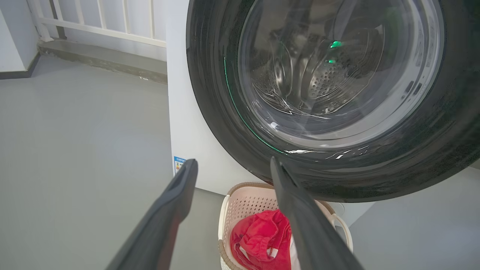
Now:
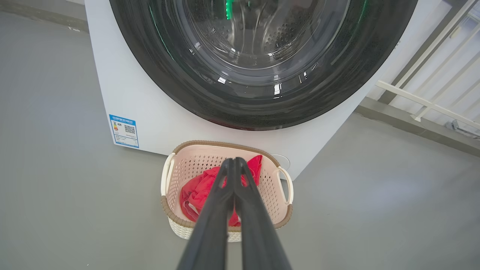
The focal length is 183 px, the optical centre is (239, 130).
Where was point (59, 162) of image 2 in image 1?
[129, 195]
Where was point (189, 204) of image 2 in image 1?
[239, 248]
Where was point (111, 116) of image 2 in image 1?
[175, 157]
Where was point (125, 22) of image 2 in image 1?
[198, 87]
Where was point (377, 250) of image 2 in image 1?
out of view
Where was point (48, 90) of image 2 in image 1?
[123, 130]
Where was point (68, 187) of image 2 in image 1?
[135, 219]
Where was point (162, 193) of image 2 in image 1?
[220, 236]
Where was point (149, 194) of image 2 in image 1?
[203, 232]
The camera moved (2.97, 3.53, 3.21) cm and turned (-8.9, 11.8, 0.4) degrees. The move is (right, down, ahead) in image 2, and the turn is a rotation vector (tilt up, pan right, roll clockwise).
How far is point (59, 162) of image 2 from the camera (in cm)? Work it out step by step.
Match in image 1: (129, 195)
Lens distortion: too large to triangulate
Estimated depth: about 44.1 cm
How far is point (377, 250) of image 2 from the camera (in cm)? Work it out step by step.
Match in image 1: out of view, so can't triangulate
Estimated depth: about 50.3 cm
